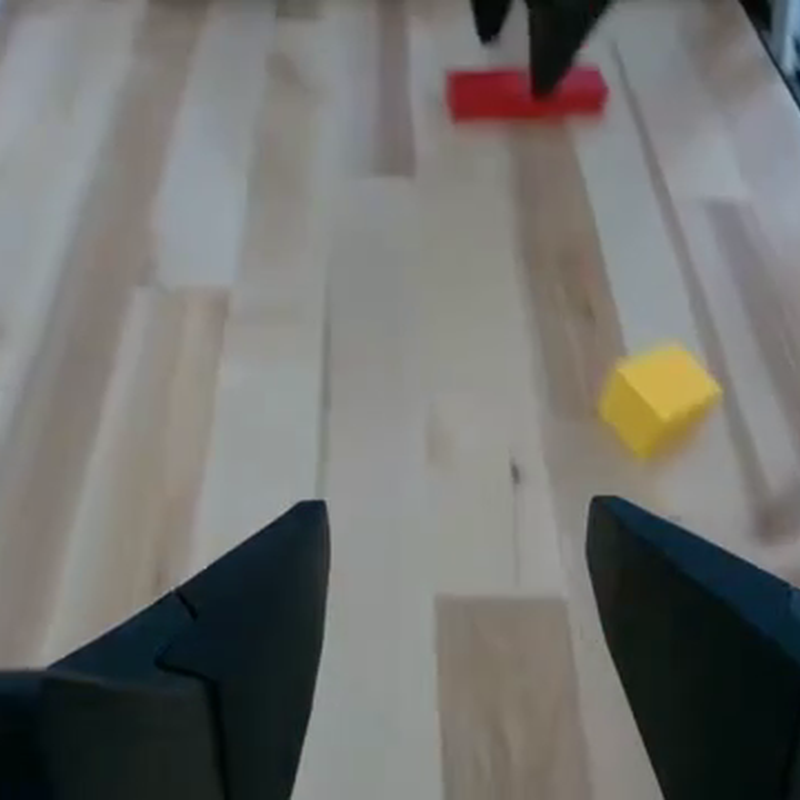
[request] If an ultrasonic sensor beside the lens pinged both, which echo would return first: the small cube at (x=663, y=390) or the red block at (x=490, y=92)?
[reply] The small cube.
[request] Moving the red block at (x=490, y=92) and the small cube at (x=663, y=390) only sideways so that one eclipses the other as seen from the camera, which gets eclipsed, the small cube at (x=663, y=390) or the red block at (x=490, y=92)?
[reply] The red block.
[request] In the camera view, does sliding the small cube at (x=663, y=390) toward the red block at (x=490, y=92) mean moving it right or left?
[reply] Left.
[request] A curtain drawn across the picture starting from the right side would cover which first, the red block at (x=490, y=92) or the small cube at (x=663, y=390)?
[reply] The small cube.
